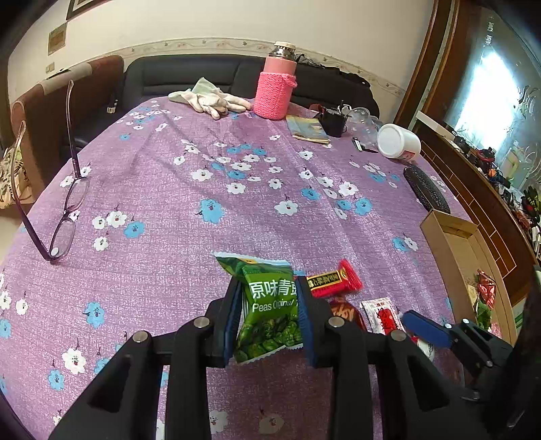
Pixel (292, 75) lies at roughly 36.3 centimeters from the camera.
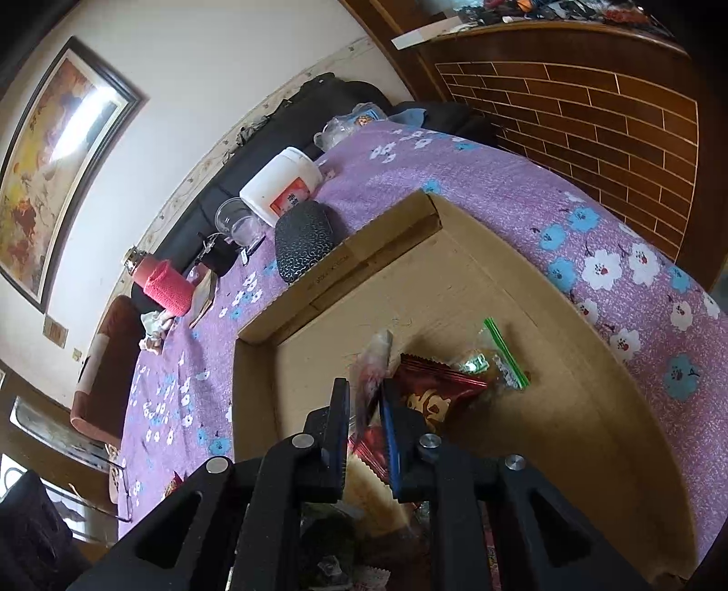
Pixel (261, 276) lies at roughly 35.8 centimeters from the camera.
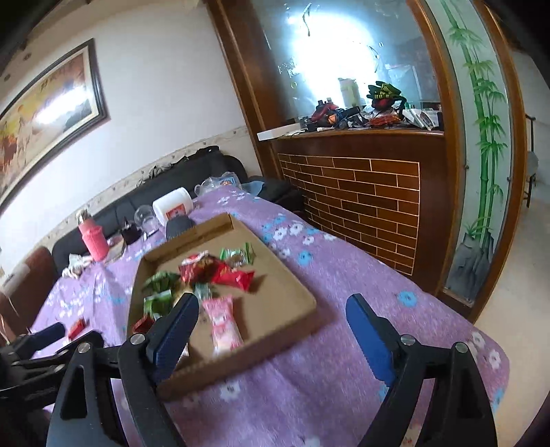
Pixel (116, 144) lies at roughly 128.1 centimeters from the camera.
